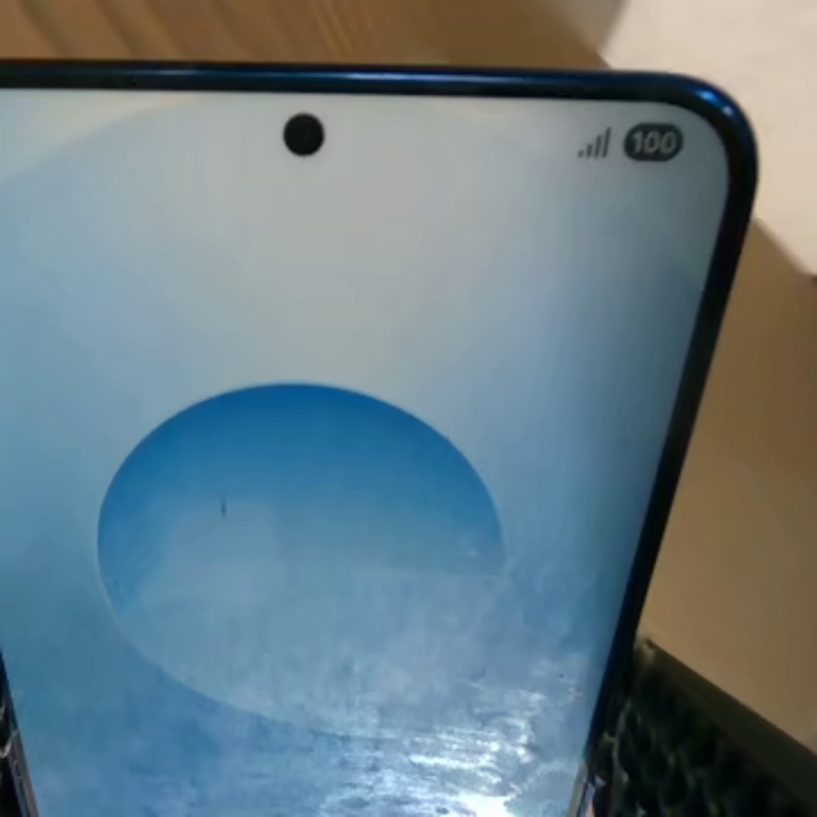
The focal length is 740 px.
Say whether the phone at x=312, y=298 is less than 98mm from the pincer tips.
Yep
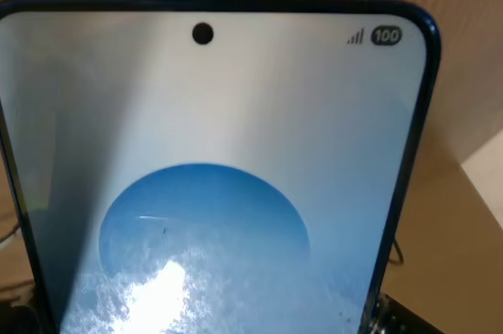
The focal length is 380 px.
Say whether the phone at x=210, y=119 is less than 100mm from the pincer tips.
Yep
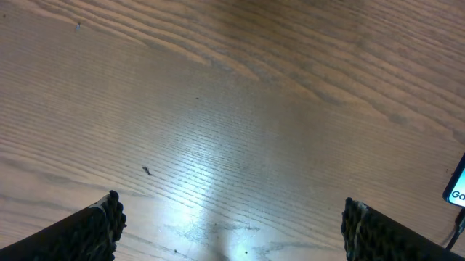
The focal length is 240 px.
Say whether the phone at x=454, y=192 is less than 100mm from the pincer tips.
Nope
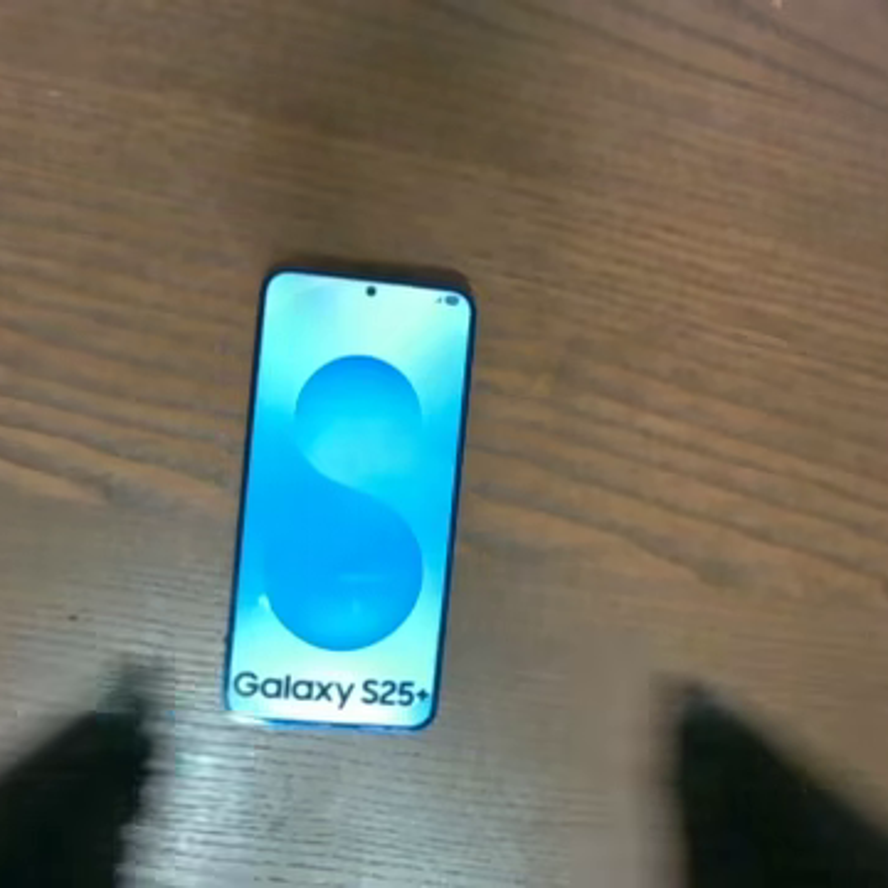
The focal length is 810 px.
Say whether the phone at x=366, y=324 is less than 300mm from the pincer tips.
Yep
